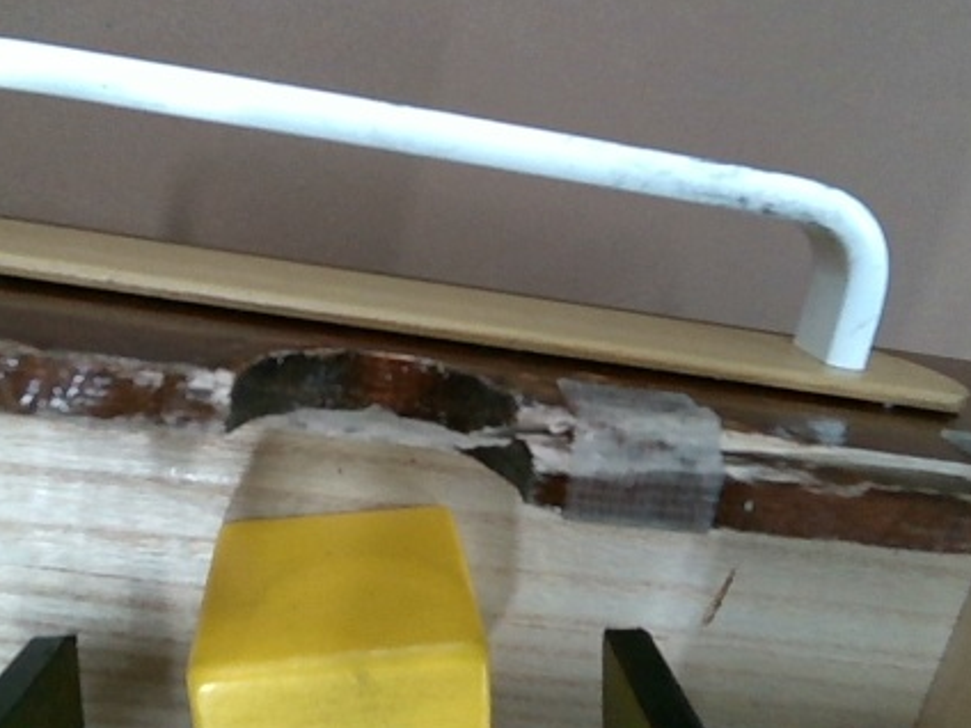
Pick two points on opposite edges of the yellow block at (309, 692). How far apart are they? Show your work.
True size ≈ 4.7 cm
Opposite edges: (191, 697), (486, 686)
Size in the image = √((486 − 191)² + (697 − 686)²) = 295 px
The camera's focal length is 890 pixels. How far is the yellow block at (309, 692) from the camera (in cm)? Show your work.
Distance from the camera = focal length × true size / size in the image = 890 × 4.7 / 295 = 14.2 cm
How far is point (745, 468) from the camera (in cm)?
11.5
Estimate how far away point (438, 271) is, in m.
0.29
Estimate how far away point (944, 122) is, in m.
0.29
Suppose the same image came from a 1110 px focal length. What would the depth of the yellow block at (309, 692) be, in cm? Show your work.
Distance from the camera = focal length × true size / size in the image = 1110 × 4.7 / 295 = 17.7 cm
